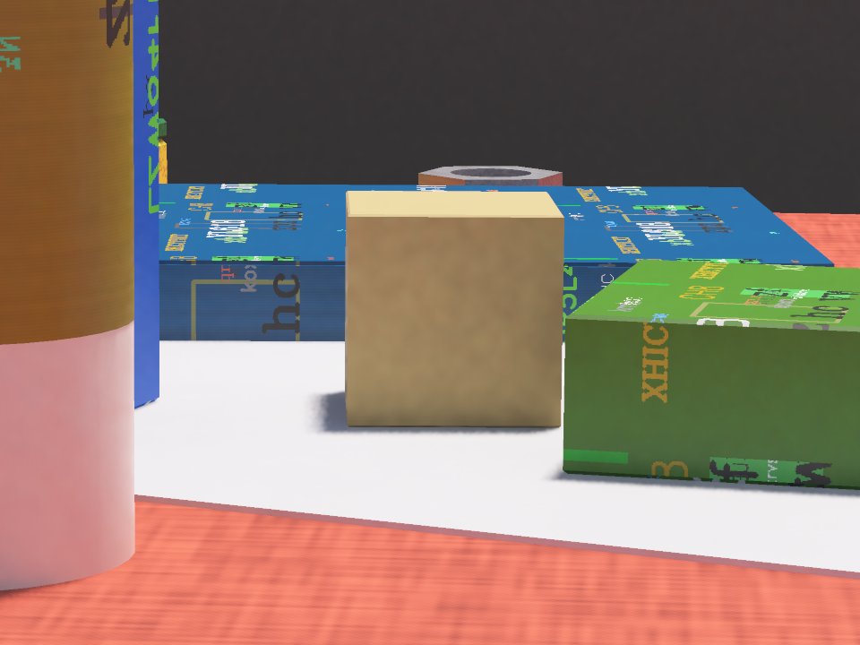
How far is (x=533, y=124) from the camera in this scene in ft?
4.105

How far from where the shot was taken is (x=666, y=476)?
592mm

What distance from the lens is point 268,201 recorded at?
873 millimetres

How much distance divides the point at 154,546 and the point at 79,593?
0.035 meters

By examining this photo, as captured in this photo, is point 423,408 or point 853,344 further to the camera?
point 423,408

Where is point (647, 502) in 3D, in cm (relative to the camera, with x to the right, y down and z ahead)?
(4.0, 3.3, 57.2)

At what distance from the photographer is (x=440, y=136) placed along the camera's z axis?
1.255 m

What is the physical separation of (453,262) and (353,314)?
23mm

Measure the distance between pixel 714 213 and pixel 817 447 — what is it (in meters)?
0.274

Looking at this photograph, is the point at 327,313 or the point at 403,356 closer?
the point at 403,356

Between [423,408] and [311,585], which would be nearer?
[311,585]

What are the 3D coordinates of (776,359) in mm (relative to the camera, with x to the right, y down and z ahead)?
(64, 7, 584)

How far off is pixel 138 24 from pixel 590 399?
0.131 metres

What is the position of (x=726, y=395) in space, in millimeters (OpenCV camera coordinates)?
(55, 14, 587)

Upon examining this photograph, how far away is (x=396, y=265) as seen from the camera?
0.637m

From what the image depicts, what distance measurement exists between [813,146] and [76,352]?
2.526 ft

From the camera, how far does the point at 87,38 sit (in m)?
0.502

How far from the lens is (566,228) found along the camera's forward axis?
817 mm

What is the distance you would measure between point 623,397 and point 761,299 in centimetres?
4.0

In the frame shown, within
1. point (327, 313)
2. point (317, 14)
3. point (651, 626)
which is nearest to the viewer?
point (651, 626)

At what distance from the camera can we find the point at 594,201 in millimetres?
881

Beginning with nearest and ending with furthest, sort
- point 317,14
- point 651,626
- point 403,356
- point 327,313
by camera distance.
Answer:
point 651,626 < point 403,356 < point 327,313 < point 317,14

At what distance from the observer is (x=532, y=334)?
640mm
